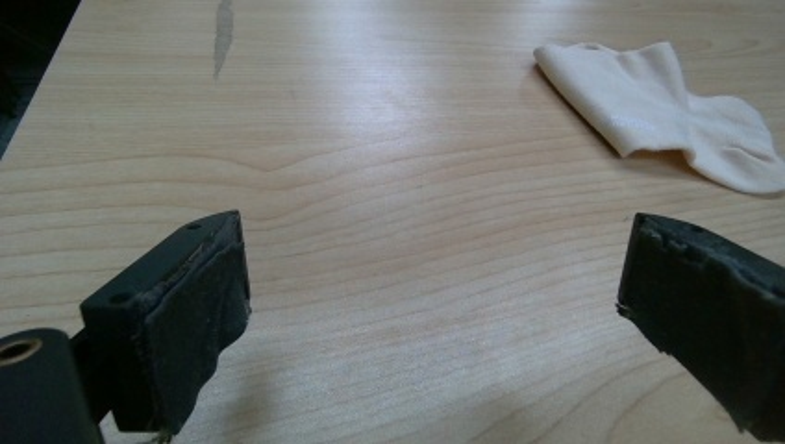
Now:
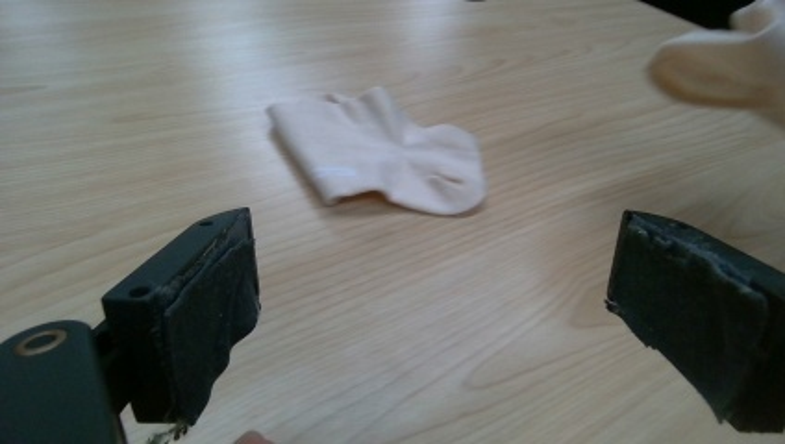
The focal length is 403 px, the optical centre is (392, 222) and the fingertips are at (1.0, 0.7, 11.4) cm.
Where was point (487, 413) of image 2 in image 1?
out of view
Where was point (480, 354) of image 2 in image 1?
out of view
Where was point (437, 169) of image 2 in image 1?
[736, 141]
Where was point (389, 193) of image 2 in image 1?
[694, 156]
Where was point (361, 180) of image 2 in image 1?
[666, 136]
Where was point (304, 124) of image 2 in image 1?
[584, 70]
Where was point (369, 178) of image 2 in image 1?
[674, 136]
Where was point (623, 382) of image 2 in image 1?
out of view
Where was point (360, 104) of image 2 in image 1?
[640, 59]
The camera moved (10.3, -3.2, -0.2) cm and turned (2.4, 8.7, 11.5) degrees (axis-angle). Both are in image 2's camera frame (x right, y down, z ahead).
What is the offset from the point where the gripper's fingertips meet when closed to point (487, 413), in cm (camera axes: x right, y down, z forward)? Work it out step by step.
Match in image 1: out of view, so can't triangulate
Depth ≈ 14.4 cm
Right of the camera = (x - centre x) · depth / focal length = (487 - 392) · 14.4 / 403 = 3.4 cm
Down from the camera = (y - centre y) · depth / focal length = (413 - 222) · 14.4 / 403 = 6.8 cm
From the fingertips = (right, down, depth) - fingertips = (3.4, 6.8, 14.4) - (1.0, 0.7, 11.4) = (2.4, 6.1, 3.0) cm
Between the fingers? no
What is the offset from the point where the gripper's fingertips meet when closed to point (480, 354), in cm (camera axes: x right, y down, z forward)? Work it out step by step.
Match in image 1: out of view, so can't triangulate
Depth ≈ 16.0 cm
Right of the camera = (x - centre x) · depth / focal length = (480 - 392) · 16.0 / 403 = 3.5 cm
Down from the camera = (y - centre y) · depth / focal length = (354 - 222) · 16.0 / 403 = 5.2 cm
From the fingertips = (right, down, depth) - fingertips = (3.5, 5.2, 16.0) - (1.0, 0.7, 11.4) = (2.5, 4.5, 4.6) cm
Between the fingers? no
